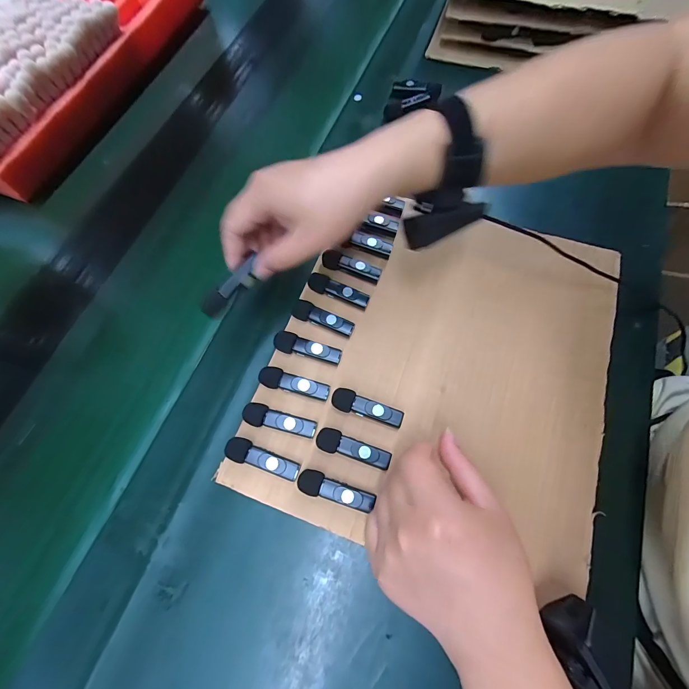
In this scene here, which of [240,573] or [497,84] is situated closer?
[497,84]

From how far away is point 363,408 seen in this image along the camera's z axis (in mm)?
305

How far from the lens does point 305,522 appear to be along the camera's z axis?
0.285m

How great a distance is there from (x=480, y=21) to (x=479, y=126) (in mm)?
353

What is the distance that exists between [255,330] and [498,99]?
0.877 ft

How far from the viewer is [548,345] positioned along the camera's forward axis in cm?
33.7

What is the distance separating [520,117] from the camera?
241mm

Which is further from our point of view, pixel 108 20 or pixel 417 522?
pixel 108 20

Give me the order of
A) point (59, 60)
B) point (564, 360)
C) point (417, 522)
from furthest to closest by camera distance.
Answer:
point (59, 60), point (564, 360), point (417, 522)

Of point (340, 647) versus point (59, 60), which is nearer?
point (340, 647)

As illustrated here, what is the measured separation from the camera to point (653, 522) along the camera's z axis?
29.2 centimetres

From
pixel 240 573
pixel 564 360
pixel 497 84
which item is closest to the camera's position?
pixel 497 84

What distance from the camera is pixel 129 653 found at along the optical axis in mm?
256

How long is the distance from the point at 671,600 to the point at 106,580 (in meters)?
0.431

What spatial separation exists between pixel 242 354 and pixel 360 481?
16.0 centimetres

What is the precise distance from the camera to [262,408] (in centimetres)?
30.8

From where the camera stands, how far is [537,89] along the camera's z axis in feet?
0.766

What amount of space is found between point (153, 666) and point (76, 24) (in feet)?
2.345

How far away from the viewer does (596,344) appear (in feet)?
1.109

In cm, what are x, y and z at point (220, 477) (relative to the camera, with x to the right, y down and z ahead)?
(-10.6, 11.4, 29.8)

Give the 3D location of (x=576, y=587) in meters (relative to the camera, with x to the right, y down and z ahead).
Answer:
(0.172, 0.180, 0.258)

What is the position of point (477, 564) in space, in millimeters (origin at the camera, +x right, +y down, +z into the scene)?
(69, 114, 181)

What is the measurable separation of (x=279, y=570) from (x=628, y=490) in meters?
0.358
